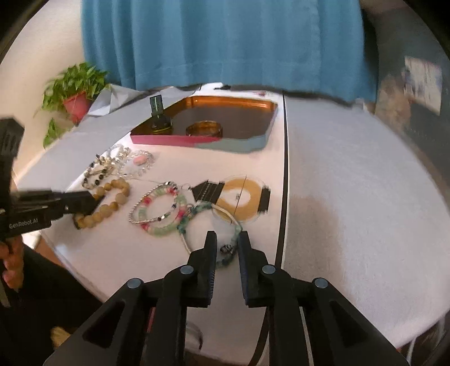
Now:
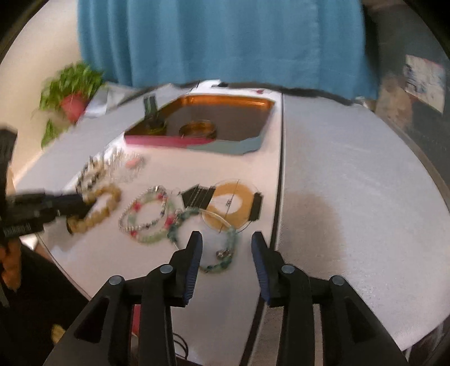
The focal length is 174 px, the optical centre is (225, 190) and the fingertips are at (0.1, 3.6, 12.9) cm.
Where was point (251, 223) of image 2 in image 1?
[261, 216]
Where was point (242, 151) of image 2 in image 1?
[249, 149]
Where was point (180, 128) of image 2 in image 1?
[186, 128]
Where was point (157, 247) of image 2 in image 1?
[170, 239]
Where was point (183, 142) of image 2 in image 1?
[190, 140]
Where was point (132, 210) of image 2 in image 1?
[143, 204]
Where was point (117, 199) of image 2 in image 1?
[126, 194]
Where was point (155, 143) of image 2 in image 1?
[163, 141]
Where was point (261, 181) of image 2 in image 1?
[269, 177]
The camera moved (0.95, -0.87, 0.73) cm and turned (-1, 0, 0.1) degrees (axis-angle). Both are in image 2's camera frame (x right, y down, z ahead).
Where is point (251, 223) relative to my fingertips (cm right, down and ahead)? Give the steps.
Same point in image 1: (261, 216)
Lens distortion: small
Corrected for the turn = (261, 216) rotated by (1, 0, -0.1) degrees = (261, 213)
Shift in x = 261 − 251 = 10 px
Pixels from centre = 261 − 225 = 36 px
Depth = (focal length × move right − pixels from centre × move ahead) / shift = (174 × 0.95 − 36 × 0.73) / 10 = (165.3 − 26.28) / 10 = 139.02 / 10 = 13.9 cm
Right of the camera = (x − centre x) × depth / focal length = (251 − 225) × 13.9 / 174 = 2.1 cm
Down from the camera = (y − centre y) × depth / focal length = (223 − 190) × 13.9 / 174 = 2.6 cm
From the fingertips = (right, down, depth) − fingertips = (2.1, 2.6, 13.9) − (0.1, 3.6, 12.9) = (2.0, -1.0, 1.0) cm
If I closed now, would that point be between the fingertips? maybe
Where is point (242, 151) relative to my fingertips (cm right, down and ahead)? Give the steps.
Same point in image 1: (249, 149)
Lens distortion: small
Corrected for the turn = (249, 149) rotated by (1, 0, -0.1) degrees = (249, 146)
Shift in x = 249 − 242 = 7 px, too small to triangulate
Estimated depth ≈ 21.2 cm
Right of the camera = (x − centre x) × depth / focal length = (242 − 225) × 21.2 / 174 = 2.1 cm
Down from the camera = (y − centre y) × depth / focal length = (151 − 190) × 21.2 / 174 = -4.8 cm
From the fingertips = (right, down, depth) − fingertips = (2.1, -4.8, 21.2) − (0.1, 3.6, 12.9) = (2.0, -8.4, 8.3) cm
If I closed now, would that point be between the fingertips? no
